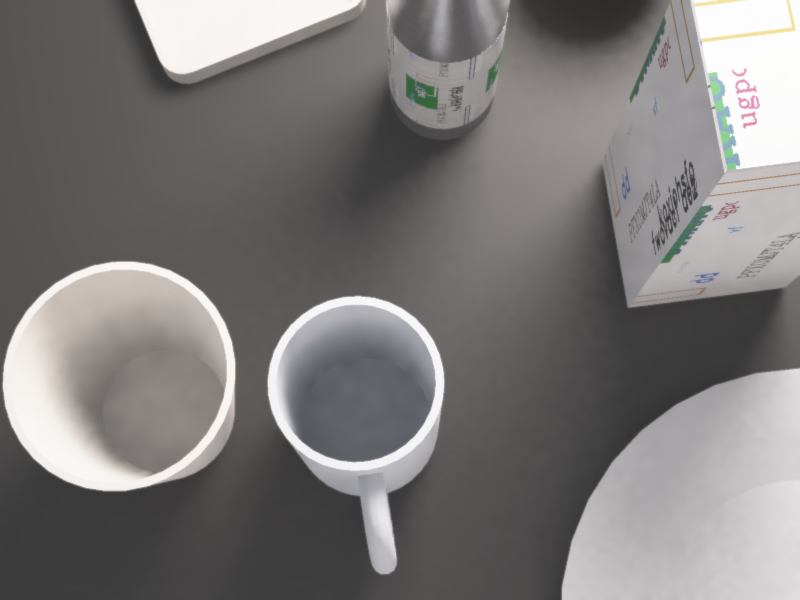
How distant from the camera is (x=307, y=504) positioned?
586mm

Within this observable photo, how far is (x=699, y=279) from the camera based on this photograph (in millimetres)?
565

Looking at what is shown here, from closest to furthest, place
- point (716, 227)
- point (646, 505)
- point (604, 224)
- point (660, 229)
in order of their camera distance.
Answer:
point (716, 227) → point (660, 229) → point (646, 505) → point (604, 224)

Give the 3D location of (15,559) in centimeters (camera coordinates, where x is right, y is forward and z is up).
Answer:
(-17.2, 58.1, -11.6)

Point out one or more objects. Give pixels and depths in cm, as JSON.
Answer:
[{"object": "mug", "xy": [360, 403], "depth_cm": 59.2}]

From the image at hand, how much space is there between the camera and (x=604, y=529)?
565 millimetres

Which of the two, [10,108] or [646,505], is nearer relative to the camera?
[646,505]

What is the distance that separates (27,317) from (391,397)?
0.558ft

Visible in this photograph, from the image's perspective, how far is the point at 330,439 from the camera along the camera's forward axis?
1.930 ft

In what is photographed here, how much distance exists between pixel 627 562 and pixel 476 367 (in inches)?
4.33

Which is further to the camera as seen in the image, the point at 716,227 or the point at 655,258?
the point at 655,258

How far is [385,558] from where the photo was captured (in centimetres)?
49.7

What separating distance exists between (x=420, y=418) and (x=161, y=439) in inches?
4.64

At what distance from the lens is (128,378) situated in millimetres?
595

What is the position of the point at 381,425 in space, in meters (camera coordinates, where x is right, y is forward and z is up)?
(-0.008, 0.589, -0.057)

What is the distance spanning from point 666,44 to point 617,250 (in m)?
0.16

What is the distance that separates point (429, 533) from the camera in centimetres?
58.2

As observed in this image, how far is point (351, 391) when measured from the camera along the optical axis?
0.59 metres
